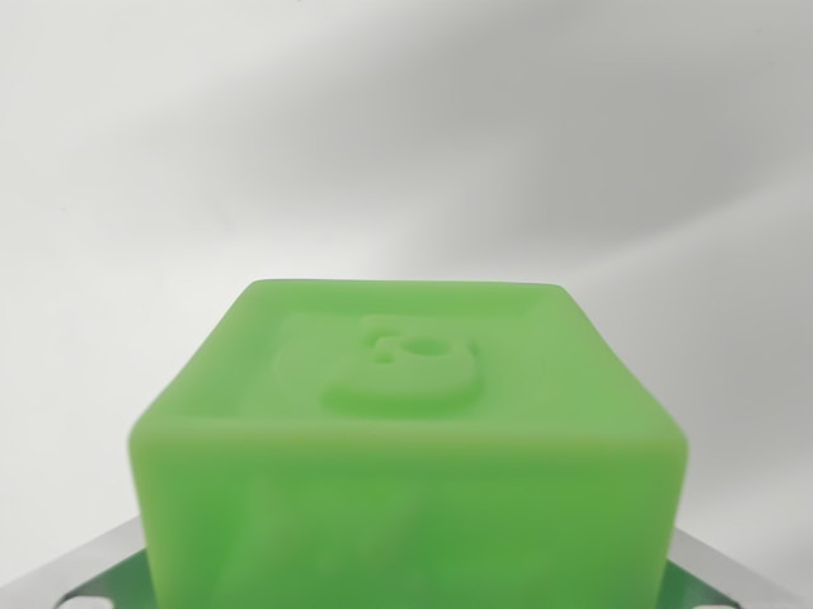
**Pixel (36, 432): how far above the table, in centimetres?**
Around 0.0 centimeters.

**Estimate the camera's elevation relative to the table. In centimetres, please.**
Around 22.5 centimeters.

